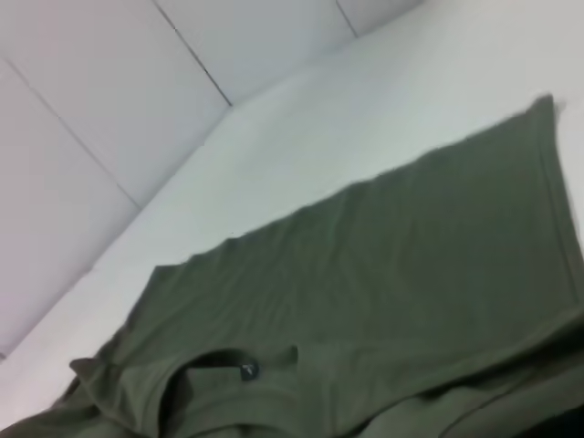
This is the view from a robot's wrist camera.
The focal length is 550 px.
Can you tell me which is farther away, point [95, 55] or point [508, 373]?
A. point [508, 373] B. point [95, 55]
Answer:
B. point [95, 55]
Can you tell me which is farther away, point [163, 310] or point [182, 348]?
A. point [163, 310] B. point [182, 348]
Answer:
A. point [163, 310]
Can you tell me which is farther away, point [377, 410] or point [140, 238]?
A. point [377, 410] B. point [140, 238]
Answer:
B. point [140, 238]
